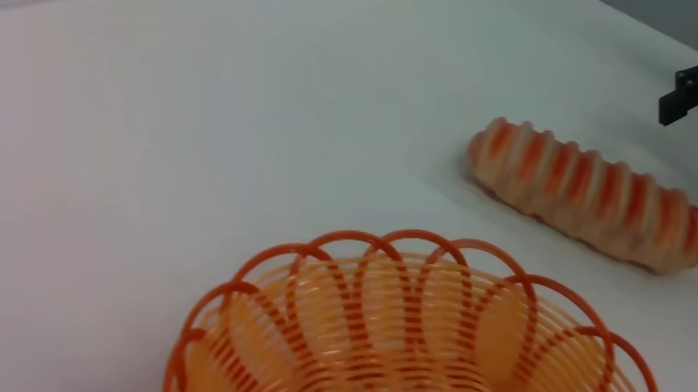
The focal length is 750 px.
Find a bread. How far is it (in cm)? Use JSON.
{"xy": [585, 192], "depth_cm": 43.3}
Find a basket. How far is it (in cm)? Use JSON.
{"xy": [411, 336], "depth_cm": 32.5}
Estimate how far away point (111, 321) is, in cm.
31.2
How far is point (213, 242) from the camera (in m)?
0.360
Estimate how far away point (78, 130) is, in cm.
39.5
